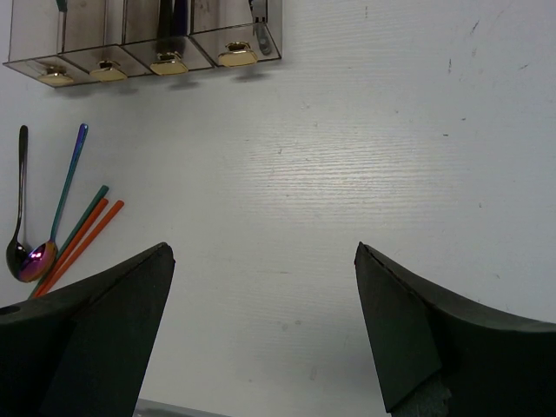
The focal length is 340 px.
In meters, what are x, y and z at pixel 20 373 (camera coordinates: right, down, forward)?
(-0.047, 0.029, 0.062)

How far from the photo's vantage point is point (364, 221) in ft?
1.109

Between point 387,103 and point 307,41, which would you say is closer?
point 387,103

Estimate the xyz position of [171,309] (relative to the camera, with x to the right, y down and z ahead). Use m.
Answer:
(-0.121, 0.109, 0.384)

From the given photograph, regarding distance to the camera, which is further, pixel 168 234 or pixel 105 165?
pixel 105 165

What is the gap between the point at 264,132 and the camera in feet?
1.221

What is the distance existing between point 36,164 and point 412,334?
0.519m

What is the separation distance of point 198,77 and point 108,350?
0.367m

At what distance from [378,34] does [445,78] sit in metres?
0.083

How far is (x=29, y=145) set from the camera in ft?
1.495

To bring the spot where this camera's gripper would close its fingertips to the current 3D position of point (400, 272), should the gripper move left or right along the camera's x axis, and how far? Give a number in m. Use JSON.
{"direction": "right", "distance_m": 0.045}

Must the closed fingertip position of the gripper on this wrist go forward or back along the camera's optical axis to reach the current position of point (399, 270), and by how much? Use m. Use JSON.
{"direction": "back", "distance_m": 0.038}

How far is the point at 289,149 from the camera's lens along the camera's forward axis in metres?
0.364

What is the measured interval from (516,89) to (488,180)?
8.8 cm

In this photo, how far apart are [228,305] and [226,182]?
0.135 meters

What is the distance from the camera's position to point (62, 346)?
73mm

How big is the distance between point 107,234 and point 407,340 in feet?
1.324

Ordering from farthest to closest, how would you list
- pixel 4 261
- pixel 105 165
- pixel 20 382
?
1. pixel 4 261
2. pixel 105 165
3. pixel 20 382

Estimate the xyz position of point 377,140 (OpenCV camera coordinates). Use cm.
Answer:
(10.0, -7.4, 34.1)

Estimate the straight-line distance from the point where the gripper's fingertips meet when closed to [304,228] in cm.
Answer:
20.6

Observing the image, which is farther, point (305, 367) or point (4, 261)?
point (4, 261)

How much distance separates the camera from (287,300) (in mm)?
352

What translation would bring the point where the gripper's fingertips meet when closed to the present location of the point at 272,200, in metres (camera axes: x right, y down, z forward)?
(0.000, -0.031, 0.215)

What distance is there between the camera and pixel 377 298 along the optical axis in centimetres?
11.9

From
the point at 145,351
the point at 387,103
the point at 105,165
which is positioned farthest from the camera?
the point at 105,165

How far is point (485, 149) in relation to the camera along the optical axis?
315 mm

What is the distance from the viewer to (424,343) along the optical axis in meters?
0.081
